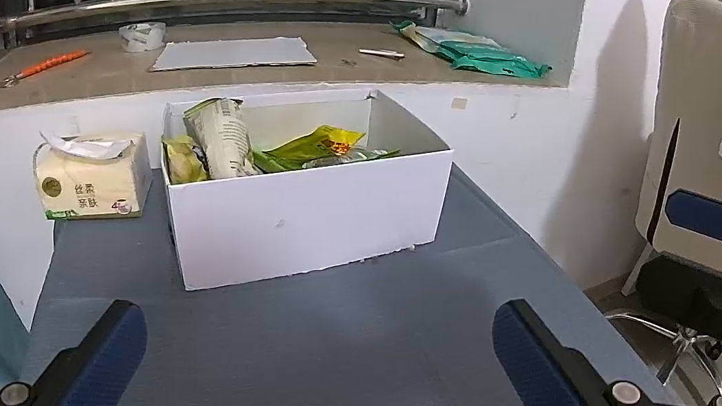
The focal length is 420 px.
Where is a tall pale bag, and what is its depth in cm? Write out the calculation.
Pixel: (221, 134)
Edge pixels: (196, 146), (248, 133)
Apparent size = sqrt((248 - 196)^2 + (146 - 133)^2) = 54 px
True size ≈ 5.6 cm
Depth = focal length * true size / apparent size = 420 * 5.6 / 54 = 43.6 cm
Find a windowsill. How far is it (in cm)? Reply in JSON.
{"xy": [227, 75], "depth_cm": 61.2}
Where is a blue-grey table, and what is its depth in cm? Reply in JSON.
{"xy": [302, 364], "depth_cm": 32.7}
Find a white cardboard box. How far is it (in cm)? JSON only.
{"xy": [310, 213], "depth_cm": 38.6}
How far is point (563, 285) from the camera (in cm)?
41.9
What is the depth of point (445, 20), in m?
1.144
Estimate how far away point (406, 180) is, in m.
0.407
